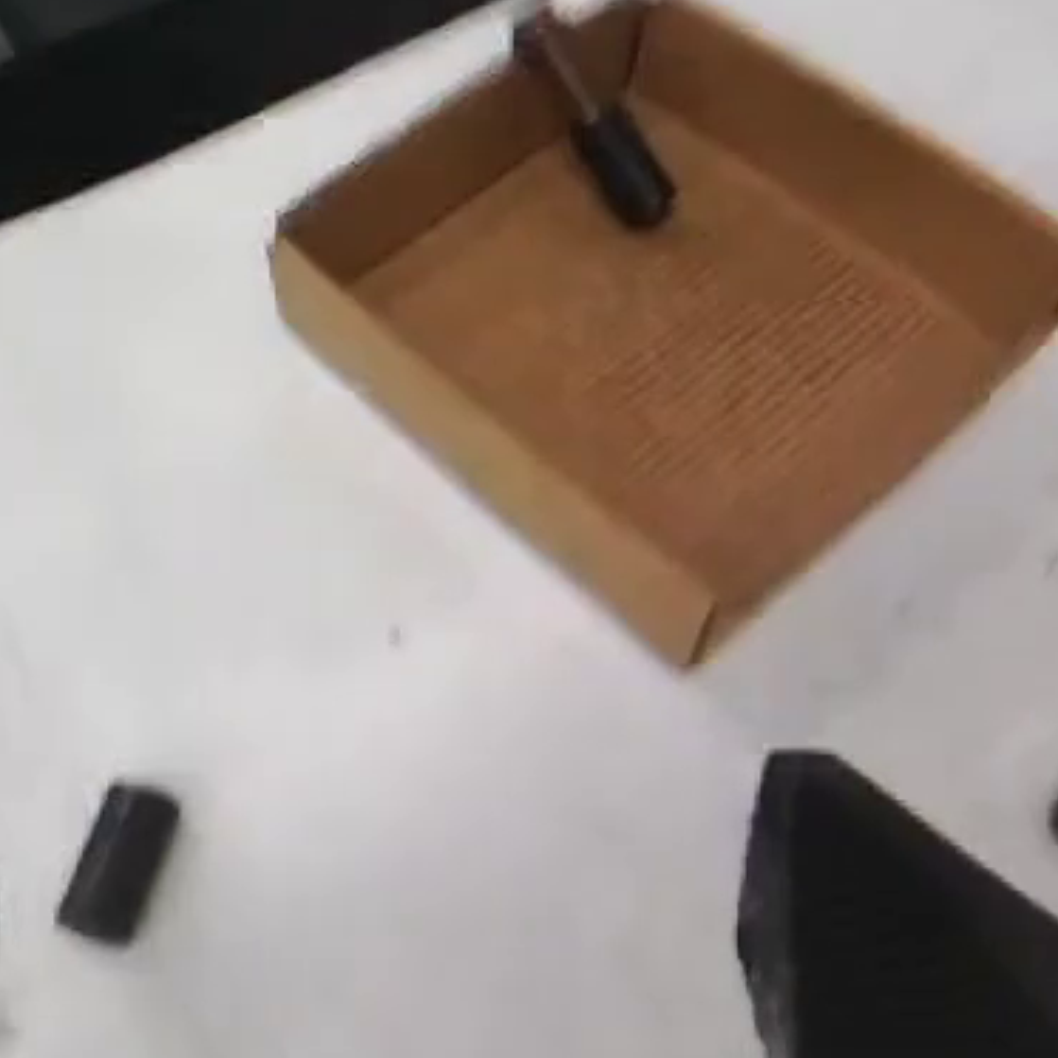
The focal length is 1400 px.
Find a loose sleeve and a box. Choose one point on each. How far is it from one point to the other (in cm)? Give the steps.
Loose sleeve: at (120, 858), depth: about 30.9 cm
Box: at (469, 455), depth: about 35.4 cm
Difference in the image plane: about 12.0 cm
Depth difference = 35.4 - 30.9 = 4.5 cm
Straight-line distance = sqrt(difference in the image plane^2 + depth difference^2) = sqrt(12.0^2 + 4.5^2) = 12.8 cm
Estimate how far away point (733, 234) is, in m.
0.419
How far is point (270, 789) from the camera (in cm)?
33.1
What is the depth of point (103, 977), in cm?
30.9
